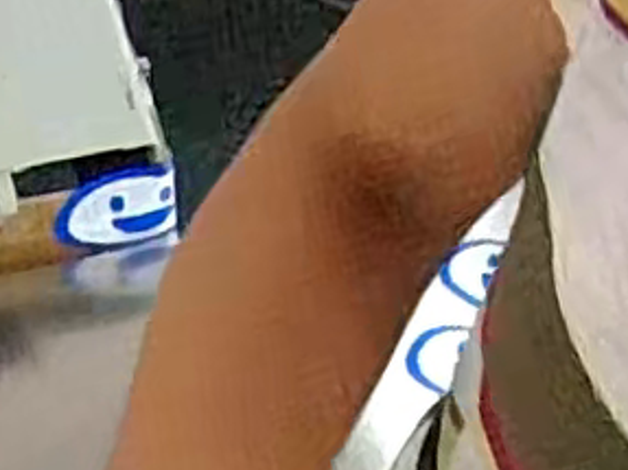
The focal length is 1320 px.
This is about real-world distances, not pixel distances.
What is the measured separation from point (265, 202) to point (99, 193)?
1.158ft

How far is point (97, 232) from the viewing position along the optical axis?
77.7 centimetres

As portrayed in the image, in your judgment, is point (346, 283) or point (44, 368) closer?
point (346, 283)

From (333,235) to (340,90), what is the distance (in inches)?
1.78

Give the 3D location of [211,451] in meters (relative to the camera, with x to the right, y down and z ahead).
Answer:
(-0.031, 0.065, 0.398)

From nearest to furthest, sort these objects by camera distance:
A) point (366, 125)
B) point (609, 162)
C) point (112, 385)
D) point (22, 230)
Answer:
point (609, 162) → point (366, 125) → point (22, 230) → point (112, 385)

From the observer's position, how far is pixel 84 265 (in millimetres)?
792

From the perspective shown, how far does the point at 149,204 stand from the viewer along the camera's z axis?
769 mm

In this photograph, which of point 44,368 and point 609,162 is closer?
point 609,162

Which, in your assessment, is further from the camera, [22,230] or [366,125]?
[22,230]

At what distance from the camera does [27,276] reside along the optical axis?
0.784m

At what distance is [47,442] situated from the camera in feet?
2.709

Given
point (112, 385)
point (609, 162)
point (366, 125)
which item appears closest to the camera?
point (609, 162)

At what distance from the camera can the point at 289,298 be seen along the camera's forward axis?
1.340 ft

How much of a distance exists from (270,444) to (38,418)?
0.453 metres

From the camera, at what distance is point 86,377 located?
832 mm

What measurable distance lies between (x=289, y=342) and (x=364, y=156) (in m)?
0.062

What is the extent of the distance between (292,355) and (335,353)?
1.4 cm

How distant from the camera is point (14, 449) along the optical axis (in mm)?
815

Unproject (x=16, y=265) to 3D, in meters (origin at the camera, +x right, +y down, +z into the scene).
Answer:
(-0.176, 0.018, 0.775)

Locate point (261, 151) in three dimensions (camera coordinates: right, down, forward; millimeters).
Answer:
(-17, -26, 416)

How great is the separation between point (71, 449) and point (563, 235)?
588mm

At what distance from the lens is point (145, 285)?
0.822 m
